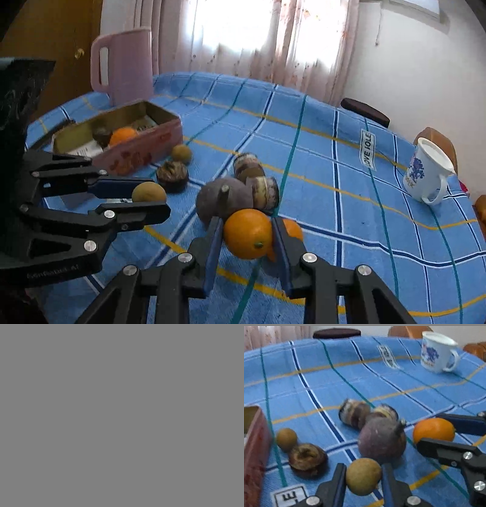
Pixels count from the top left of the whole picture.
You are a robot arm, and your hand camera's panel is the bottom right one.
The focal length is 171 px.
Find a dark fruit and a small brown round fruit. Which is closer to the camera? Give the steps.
Dark fruit: pixel (309, 459), depth ≈ 15.4 cm
Small brown round fruit: pixel (363, 476), depth ≈ 10.4 cm
Depths: 10.4 < 15.4
Answer: small brown round fruit
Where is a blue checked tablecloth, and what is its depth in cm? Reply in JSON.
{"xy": [312, 379], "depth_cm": 32.3}
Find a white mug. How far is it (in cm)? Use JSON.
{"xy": [437, 355], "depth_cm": 39.0}
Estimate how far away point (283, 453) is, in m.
0.181
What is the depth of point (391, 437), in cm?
15.5
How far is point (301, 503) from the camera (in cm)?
7.4
